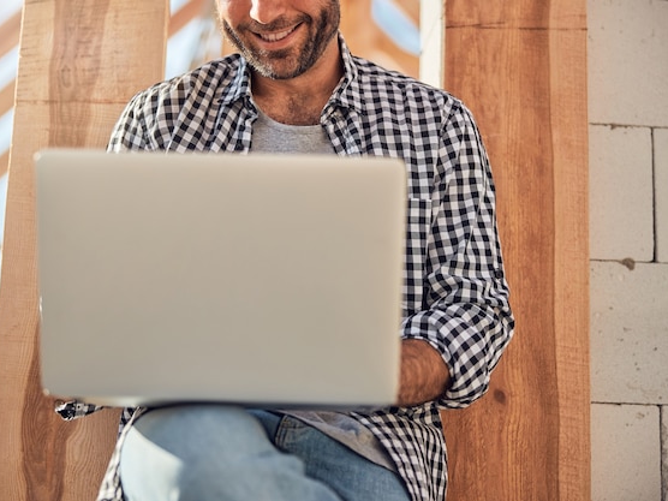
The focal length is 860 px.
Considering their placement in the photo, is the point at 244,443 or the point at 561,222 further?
the point at 561,222

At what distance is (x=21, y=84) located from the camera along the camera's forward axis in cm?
175

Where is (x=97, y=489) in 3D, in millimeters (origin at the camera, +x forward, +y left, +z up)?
(1610, 443, -449)

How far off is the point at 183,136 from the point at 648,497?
1.16m

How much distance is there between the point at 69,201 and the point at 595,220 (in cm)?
126

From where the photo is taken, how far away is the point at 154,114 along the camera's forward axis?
1542 millimetres

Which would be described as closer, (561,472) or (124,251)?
(124,251)

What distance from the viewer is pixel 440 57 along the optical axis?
1.76 meters

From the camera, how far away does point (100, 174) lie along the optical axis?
818mm

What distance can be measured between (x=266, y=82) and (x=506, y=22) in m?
0.51

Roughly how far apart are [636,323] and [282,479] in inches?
43.7

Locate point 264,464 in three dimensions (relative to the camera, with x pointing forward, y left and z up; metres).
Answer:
(0.89, 0.07, -0.22)

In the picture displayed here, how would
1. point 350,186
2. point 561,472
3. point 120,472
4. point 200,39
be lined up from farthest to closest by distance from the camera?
point 200,39
point 561,472
point 120,472
point 350,186

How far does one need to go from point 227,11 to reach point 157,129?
0.91 ft

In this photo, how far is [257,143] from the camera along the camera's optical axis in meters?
1.53

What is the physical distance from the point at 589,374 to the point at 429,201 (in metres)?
0.49

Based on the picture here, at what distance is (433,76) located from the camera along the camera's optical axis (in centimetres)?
184

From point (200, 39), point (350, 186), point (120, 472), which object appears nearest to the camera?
point (350, 186)

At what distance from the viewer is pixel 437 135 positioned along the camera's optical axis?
1507 millimetres

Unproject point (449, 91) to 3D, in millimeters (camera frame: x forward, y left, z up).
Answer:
(1715, -231, 316)

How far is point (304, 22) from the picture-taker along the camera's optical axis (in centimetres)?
158

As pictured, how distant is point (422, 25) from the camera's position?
1971 millimetres

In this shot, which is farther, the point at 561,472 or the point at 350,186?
the point at 561,472
